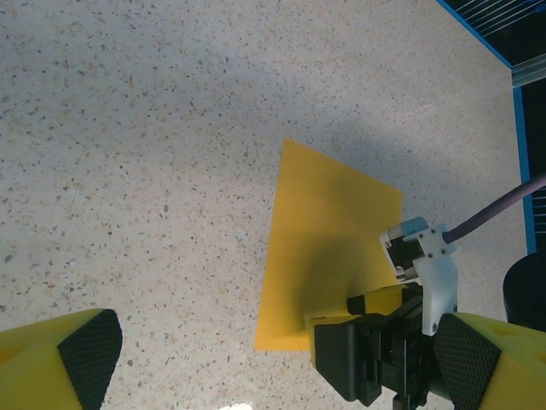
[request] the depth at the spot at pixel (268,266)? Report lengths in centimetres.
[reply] Approx. 28.8 centimetres
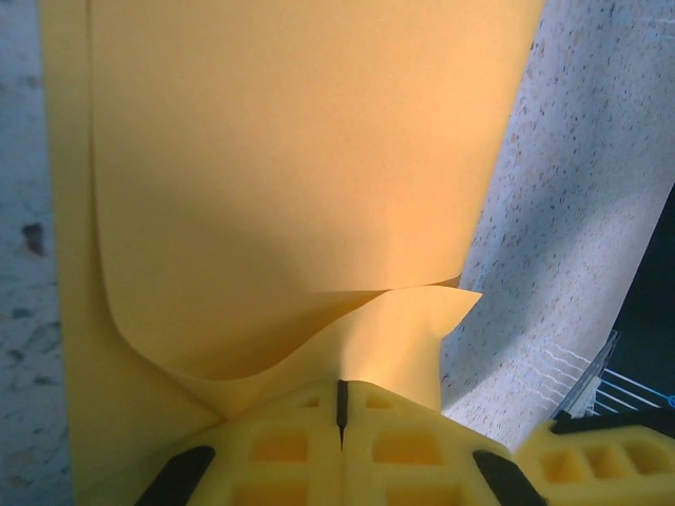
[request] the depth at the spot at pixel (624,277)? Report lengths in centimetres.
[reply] Approx. 41.3 centimetres
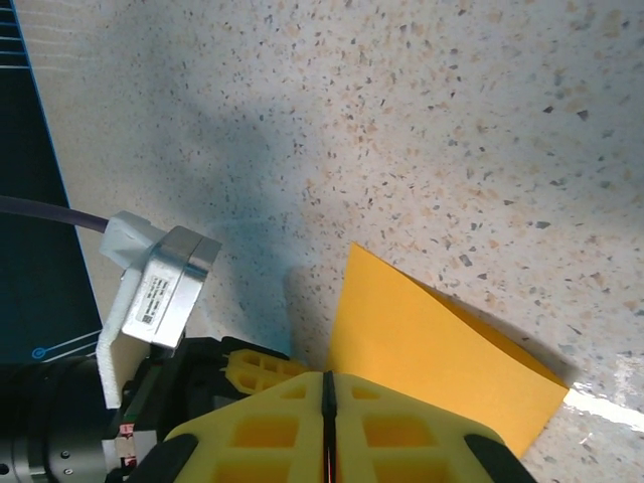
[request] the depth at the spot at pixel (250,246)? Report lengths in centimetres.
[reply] Approx. 23.6 centimetres
